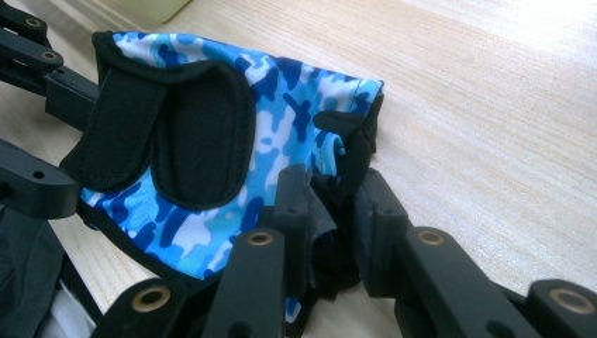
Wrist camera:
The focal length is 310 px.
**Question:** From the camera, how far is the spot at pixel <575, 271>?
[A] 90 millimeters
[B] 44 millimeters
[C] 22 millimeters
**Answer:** [A]

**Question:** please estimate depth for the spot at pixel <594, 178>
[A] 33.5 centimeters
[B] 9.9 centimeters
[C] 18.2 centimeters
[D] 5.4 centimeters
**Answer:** [B]

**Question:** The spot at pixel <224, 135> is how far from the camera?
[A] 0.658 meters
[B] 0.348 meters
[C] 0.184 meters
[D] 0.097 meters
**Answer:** [D]

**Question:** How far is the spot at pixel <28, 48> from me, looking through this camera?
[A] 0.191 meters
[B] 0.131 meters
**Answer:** [B]

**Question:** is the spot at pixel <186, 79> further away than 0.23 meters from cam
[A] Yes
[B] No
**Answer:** [B]

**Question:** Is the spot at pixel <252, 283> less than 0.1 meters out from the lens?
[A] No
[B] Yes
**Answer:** [B]

